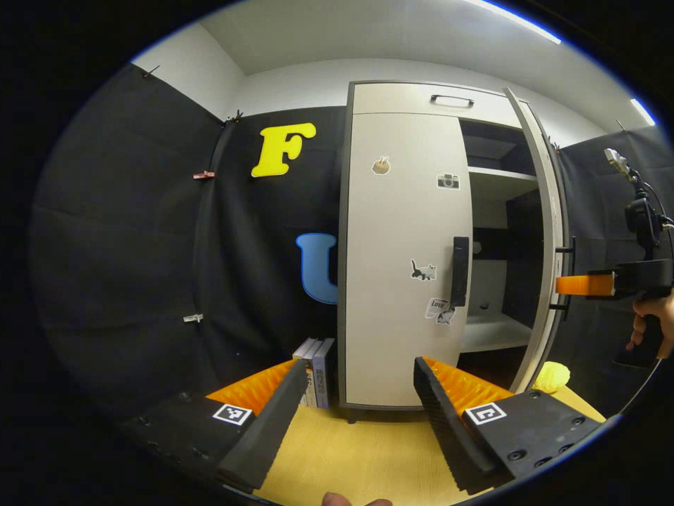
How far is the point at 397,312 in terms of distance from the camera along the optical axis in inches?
16.87

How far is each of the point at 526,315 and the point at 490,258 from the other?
0.261 m

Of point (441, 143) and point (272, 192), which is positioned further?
point (272, 192)

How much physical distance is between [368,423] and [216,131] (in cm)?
145.6

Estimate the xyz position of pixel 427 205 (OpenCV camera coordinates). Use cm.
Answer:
(17.2, -10.6, 40.8)

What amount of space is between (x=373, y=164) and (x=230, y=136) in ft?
2.832

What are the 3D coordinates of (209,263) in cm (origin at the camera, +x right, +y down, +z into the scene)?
(-55.4, 4.9, 87.2)

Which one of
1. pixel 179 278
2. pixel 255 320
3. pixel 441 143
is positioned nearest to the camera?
pixel 441 143

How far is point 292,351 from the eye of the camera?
3.095 feet

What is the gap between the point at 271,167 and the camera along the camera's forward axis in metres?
0.886

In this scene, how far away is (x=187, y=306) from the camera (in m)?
0.769

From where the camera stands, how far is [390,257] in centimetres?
42.7

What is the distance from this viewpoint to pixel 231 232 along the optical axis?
0.881m

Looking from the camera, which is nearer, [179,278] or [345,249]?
[345,249]

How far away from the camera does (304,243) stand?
90.1 cm

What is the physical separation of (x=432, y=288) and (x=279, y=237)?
2.190 ft

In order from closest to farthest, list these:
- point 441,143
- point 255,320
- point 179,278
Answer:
point 441,143, point 179,278, point 255,320

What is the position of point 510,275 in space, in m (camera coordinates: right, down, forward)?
(0.575, 0.083, 0.598)

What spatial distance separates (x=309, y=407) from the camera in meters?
0.583

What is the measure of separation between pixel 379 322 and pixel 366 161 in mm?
374

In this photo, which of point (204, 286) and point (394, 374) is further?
point (204, 286)

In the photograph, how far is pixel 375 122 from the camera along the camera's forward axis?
427 millimetres

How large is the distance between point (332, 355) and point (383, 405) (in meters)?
0.244
